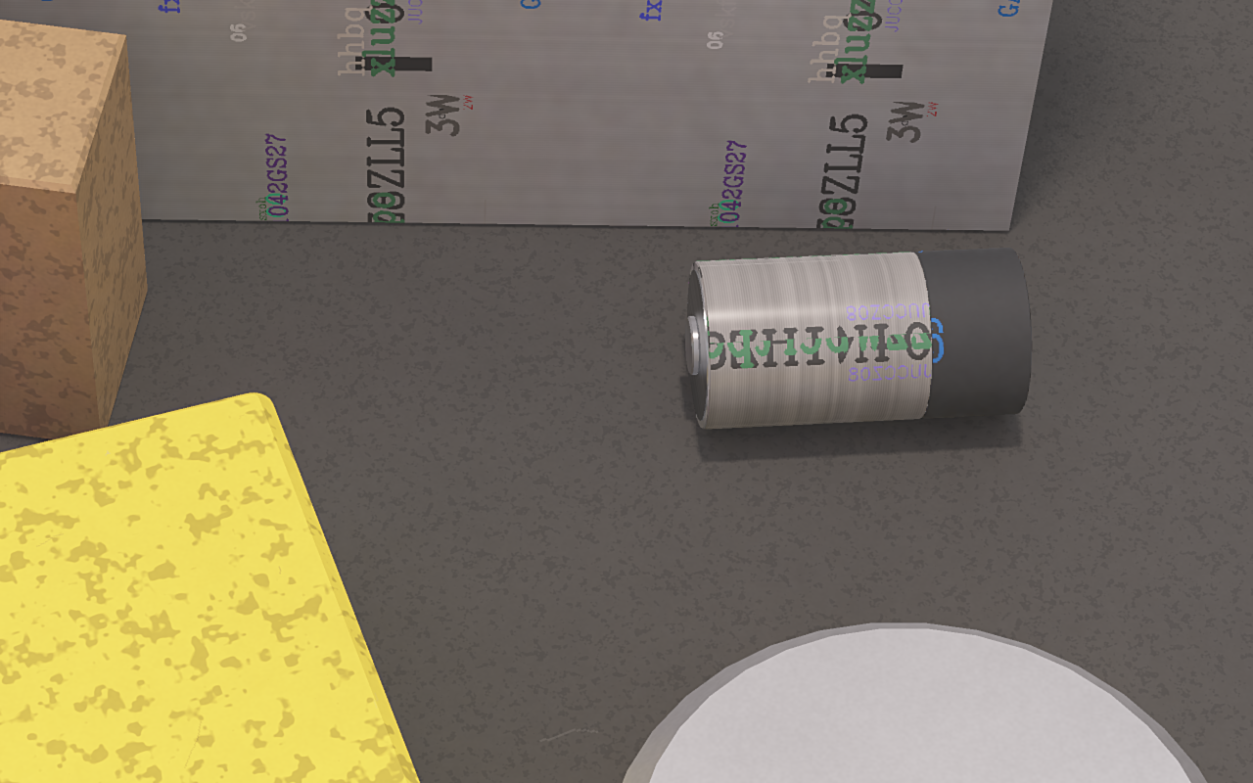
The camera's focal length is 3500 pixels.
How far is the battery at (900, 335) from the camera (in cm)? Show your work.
Physical size ≈ 5.3 cm
Edges: (685, 345), (1031, 330)
Size in the image = √((1031 − 685)² + (345 − 330)²) = 346 px
Depth = focal length × physical size ÷ size in the image = 3500 × 5.3 ÷ 346 = 53.6 cm
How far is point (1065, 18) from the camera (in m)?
0.612
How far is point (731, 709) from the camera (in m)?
0.470
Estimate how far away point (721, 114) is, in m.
0.554
